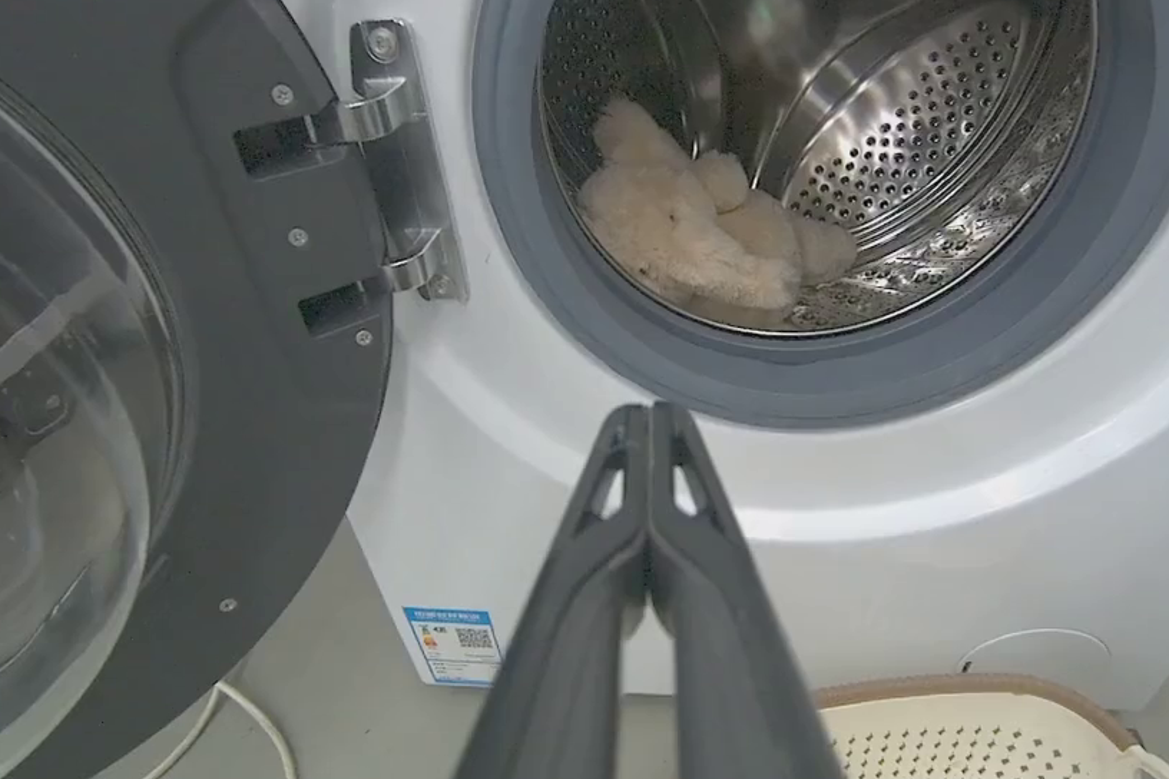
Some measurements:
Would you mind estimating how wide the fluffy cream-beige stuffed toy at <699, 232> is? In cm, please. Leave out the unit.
16.7

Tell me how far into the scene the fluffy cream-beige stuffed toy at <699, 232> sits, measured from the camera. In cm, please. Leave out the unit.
49.0

